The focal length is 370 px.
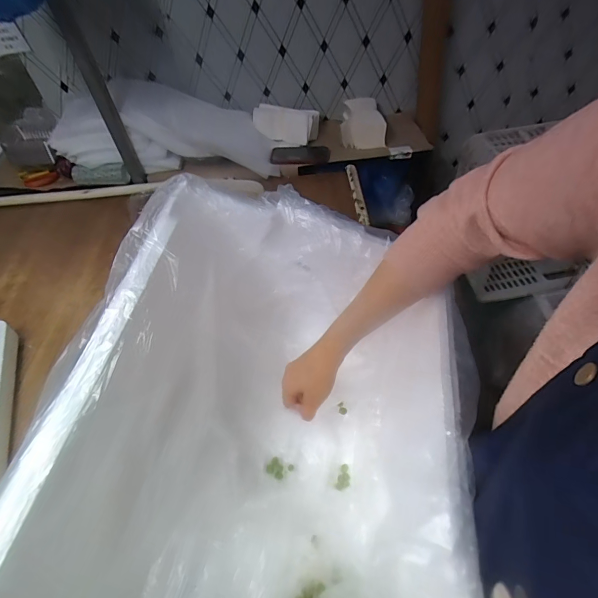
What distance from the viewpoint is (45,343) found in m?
0.733

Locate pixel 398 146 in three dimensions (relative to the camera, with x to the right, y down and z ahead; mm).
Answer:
(291, -446, 1088)

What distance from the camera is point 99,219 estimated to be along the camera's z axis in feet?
3.164

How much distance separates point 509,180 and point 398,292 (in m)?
0.160

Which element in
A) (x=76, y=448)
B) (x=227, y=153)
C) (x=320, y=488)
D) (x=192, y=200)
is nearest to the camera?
(x=76, y=448)

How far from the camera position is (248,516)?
0.401 metres

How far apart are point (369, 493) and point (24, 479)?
0.331 m

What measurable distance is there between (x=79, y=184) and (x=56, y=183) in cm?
9.1

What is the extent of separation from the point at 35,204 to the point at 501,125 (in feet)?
5.076

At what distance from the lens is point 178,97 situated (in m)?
1.025

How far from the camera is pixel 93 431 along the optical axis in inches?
10.92

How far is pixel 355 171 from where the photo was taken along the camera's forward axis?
1.024 m

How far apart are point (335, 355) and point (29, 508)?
0.992 ft

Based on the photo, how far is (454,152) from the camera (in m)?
1.370

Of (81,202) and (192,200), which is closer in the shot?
(192,200)

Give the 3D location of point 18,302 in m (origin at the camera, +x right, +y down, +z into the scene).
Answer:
(-0.612, 0.008, 0.813)

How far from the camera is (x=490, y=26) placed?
45.31 inches

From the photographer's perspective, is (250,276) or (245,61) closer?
(250,276)

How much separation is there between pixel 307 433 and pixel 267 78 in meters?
0.983

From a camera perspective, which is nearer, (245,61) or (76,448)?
(76,448)

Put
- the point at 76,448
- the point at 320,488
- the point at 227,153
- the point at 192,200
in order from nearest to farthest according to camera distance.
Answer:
the point at 76,448
the point at 192,200
the point at 320,488
the point at 227,153

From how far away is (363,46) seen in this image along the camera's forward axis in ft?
3.466

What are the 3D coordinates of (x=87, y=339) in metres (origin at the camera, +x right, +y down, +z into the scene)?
(-0.179, 0.035, 0.314)
